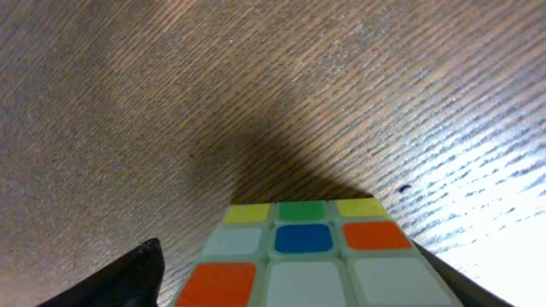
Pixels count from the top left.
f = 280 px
Which is closer to where the photo was taken from, pixel (198,40) or pixel (86,240)? Answer: pixel (198,40)
How far is pixel (198,40) to pixel (25,180)? Answer: 9.4 centimeters
what is distance of pixel (231,168) to the camera Answer: 10.4 centimeters
Which sits further from the lens, pixel (25,180) or pixel (493,163)? Answer: pixel (25,180)
What depth would a depth sensor at the camera report for pixel (65,192)? Answer: 11.4 centimeters
For this image, determine the depth of pixel (246,104). Answer: 9.8 centimeters
What is the distance between pixel (231,168) and pixel (493,163), measured point to point? Answer: 9.2 centimeters
